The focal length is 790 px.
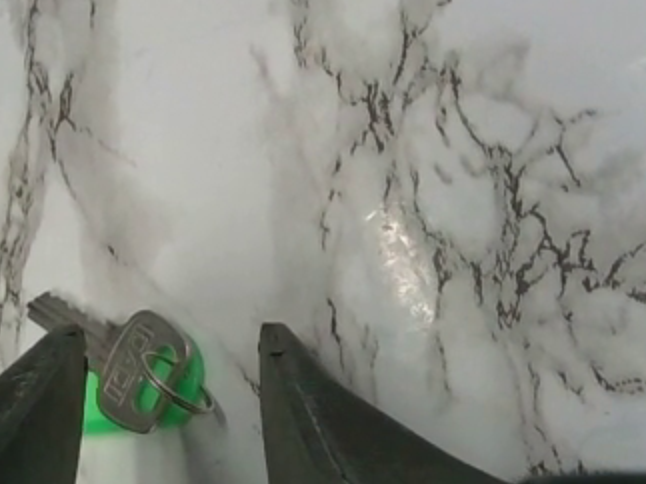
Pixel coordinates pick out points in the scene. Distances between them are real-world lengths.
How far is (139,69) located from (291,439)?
12.6cm

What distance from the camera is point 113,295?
178mm

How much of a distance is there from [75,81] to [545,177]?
126 millimetres

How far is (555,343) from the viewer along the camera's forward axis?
13.2 centimetres

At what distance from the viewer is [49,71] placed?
210 mm

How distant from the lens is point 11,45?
0.221 m

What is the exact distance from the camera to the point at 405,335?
0.143 m

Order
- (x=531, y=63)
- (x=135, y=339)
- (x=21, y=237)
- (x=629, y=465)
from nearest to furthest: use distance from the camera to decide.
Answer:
(x=629, y=465), (x=531, y=63), (x=135, y=339), (x=21, y=237)

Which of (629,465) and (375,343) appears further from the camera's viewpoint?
(375,343)

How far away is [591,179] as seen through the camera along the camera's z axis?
5.33 inches

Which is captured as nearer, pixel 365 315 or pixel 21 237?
pixel 365 315

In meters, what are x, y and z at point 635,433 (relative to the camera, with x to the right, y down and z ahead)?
(0.045, 0.028, 0.123)

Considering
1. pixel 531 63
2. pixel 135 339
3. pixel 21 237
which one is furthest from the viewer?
pixel 21 237

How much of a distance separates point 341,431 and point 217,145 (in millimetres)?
96

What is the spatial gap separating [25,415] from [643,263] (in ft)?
0.309

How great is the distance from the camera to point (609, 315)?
129 millimetres

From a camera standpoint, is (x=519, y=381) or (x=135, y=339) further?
(x=135, y=339)

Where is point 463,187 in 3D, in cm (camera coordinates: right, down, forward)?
(2.4, -1.0, 14.5)

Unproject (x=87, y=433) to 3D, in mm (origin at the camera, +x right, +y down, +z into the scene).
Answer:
(-53, 43, 170)

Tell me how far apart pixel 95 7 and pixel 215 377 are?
11.0 centimetres

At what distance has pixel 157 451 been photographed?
162mm

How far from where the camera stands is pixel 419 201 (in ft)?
0.487

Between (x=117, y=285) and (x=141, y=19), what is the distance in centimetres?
6.9
